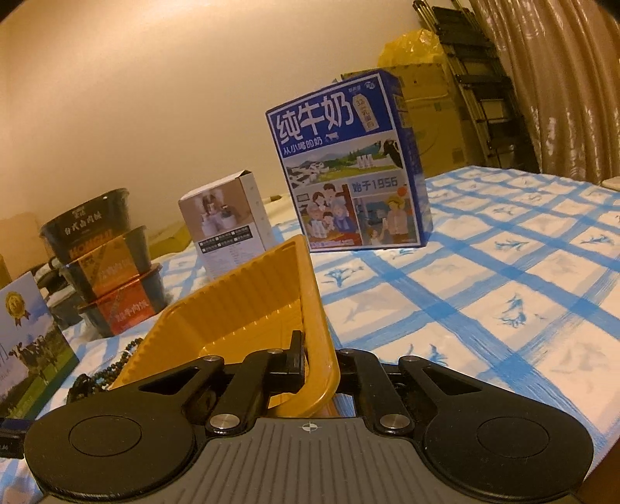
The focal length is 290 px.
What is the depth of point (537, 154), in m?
1.246
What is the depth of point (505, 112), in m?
1.217
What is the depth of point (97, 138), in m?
1.029
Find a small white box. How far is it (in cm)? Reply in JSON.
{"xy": [224, 216], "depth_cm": 51.4}
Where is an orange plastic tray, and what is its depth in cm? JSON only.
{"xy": [250, 310], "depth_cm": 32.5}
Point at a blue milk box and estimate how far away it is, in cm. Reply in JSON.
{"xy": [345, 140], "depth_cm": 41.8}
